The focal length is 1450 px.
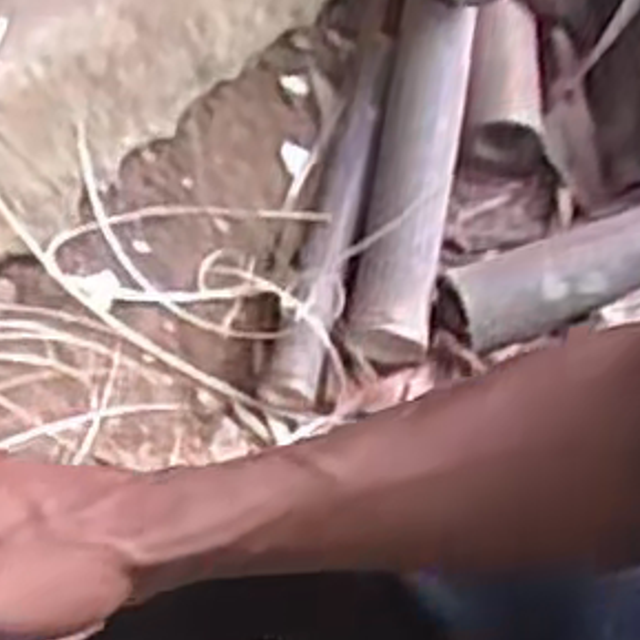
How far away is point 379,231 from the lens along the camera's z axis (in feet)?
4.423

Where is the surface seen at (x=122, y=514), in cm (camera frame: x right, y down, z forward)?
(-6.8, 6.7, 49.5)

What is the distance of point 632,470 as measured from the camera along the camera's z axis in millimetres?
521

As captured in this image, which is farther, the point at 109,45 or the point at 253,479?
the point at 109,45

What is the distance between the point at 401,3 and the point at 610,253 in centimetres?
38.1

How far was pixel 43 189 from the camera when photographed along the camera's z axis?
1.340 m

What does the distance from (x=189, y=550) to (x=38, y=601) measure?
2.12 inches

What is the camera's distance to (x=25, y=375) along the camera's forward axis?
128.6 cm

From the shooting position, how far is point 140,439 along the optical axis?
1.283 meters

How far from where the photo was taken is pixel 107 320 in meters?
1.338

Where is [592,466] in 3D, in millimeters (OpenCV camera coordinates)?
(96, 51, 521)

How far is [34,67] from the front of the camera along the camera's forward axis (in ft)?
4.203

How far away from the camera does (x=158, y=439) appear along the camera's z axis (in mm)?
1283

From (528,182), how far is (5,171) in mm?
521

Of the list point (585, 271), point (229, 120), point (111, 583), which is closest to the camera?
point (111, 583)

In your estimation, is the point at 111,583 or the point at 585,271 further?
the point at 585,271

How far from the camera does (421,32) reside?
1.490m

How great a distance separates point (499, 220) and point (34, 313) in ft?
1.516

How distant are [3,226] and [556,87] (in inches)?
22.45

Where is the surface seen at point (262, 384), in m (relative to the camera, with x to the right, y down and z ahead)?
(-0.052, 0.057, 1.293)

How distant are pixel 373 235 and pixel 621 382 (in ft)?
2.692

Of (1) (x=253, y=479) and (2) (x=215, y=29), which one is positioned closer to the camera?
(1) (x=253, y=479)

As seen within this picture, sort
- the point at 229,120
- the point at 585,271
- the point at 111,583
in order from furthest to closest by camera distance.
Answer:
the point at 229,120 → the point at 585,271 → the point at 111,583
